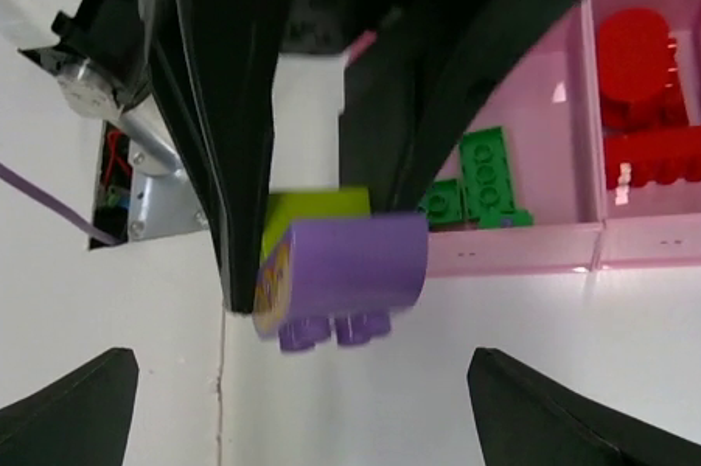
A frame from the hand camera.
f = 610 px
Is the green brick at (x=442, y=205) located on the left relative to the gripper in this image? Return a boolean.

False

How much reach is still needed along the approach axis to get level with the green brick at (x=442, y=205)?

The green brick at (x=442, y=205): 8.9 in.

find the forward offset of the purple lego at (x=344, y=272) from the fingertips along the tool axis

0.3 in along the approach axis.

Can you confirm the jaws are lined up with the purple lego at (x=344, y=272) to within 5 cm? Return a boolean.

True

